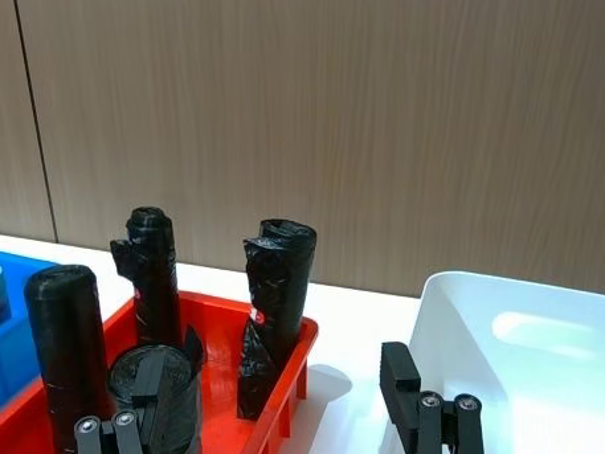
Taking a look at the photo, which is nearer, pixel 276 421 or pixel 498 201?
pixel 276 421

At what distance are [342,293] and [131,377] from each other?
0.418m

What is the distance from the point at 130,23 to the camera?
1.906 feet

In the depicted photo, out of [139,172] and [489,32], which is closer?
[489,32]

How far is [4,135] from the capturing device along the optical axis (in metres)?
0.681

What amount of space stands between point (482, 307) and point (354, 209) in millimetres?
204

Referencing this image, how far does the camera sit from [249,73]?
0.574m

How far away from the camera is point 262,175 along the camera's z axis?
0.620 metres

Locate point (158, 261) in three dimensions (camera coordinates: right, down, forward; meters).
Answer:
(-0.122, 0.029, 0.434)

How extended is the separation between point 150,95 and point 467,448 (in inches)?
22.42

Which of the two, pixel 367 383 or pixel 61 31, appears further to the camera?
pixel 61 31

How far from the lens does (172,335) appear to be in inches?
18.57

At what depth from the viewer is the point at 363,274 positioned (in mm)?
644

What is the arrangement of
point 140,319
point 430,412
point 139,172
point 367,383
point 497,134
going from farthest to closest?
point 139,172, point 497,134, point 367,383, point 140,319, point 430,412

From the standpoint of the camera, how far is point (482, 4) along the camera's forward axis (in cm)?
49.6

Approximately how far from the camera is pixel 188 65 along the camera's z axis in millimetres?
585

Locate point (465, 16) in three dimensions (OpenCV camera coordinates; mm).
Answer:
(156, -203, 503)

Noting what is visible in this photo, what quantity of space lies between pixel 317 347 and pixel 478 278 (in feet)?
0.610

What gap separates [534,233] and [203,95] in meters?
0.396

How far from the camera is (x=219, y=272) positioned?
680 mm

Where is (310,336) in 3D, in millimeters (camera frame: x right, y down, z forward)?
(6, 91, 441)

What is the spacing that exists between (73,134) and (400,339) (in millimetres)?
478

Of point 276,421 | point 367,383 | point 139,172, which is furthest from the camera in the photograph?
point 139,172
